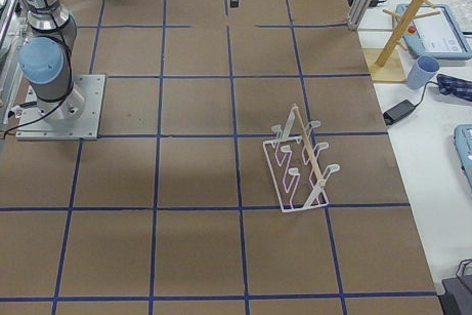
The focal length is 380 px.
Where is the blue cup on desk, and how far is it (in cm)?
(425, 67), 130.9 cm
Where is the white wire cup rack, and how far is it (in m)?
(293, 153), 1.146 m
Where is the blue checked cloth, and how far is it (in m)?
(468, 90), 1.308 m
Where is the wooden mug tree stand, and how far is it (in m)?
(386, 63), 1.392 m
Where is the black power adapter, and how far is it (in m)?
(397, 112), 1.287 m
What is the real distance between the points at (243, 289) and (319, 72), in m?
0.781
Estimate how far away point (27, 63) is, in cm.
102.1
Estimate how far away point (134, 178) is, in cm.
111.3
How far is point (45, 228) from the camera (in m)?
1.037
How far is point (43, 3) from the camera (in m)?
1.002
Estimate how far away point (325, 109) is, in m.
1.222
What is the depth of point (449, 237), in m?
1.090
